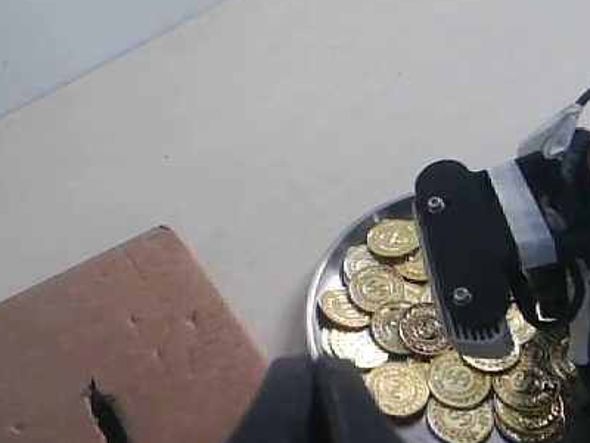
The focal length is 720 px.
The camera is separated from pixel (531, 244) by twelve inches.
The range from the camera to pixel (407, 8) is twenty-seven inches.
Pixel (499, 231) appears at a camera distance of twelve inches.
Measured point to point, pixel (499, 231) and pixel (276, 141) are eleven inches apart.
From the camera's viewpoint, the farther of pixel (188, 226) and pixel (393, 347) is pixel (188, 226).
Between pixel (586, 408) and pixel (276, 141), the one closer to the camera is pixel (586, 408).
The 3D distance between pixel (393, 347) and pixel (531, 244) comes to five inches.
